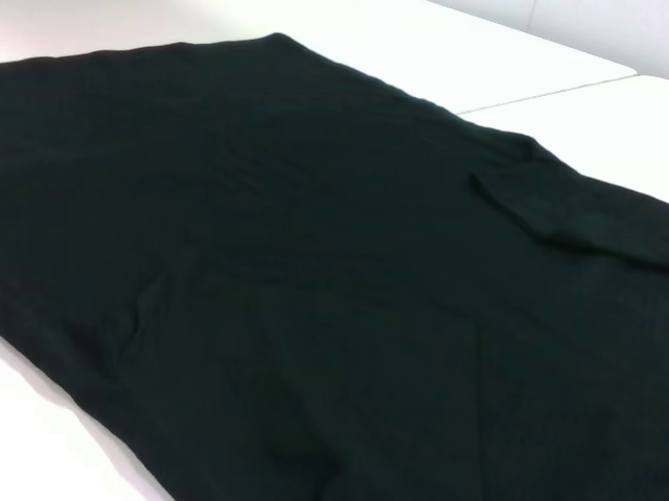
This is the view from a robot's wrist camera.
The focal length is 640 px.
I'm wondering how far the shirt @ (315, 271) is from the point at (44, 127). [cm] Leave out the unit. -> 27
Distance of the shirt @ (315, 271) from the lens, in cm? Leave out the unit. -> 38
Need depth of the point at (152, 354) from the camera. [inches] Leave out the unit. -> 12
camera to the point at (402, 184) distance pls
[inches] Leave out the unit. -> 20
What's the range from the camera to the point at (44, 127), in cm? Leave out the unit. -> 51
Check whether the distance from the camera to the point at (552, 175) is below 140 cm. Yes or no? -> yes
